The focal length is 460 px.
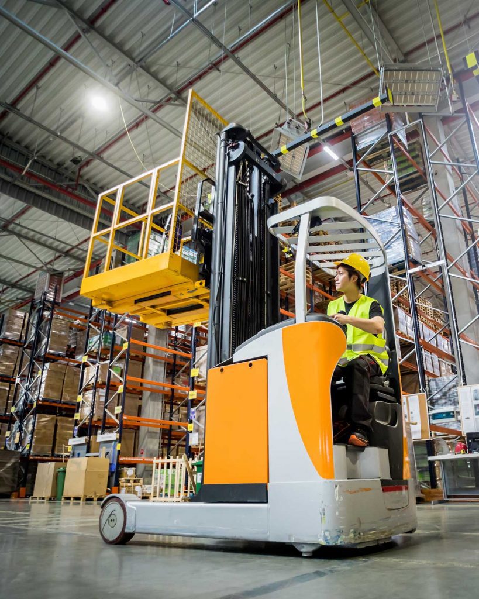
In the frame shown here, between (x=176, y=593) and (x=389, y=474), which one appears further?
(x=389, y=474)

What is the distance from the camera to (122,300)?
3998 millimetres

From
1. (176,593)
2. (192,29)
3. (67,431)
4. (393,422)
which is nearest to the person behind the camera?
(176,593)

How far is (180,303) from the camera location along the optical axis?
4020 mm

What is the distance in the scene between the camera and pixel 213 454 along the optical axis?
2.71 metres

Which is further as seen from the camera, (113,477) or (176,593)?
(113,477)

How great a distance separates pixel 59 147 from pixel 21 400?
7782 mm

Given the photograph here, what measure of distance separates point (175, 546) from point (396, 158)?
391 inches

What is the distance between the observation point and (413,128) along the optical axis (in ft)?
35.9

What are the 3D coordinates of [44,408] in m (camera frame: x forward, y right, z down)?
(15.01, -6.41, 3.56)

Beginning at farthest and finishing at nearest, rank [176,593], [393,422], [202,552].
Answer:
1. [393,422]
2. [202,552]
3. [176,593]

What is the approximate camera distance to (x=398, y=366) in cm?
312

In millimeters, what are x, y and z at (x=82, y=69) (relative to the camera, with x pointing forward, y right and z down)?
(9211, -3157, -4623)

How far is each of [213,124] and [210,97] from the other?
266 inches

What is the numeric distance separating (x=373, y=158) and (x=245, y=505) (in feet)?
30.6

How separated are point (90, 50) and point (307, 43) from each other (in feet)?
15.2

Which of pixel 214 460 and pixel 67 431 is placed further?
pixel 67 431

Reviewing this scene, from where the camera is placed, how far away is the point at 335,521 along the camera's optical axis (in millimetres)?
2105

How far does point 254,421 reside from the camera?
8.35ft

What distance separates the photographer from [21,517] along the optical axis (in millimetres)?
5387

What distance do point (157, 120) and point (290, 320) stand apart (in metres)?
9.67

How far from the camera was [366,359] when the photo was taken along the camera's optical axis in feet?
9.10

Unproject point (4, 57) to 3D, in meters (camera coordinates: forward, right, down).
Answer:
(9.91, -5.09, -5.24)
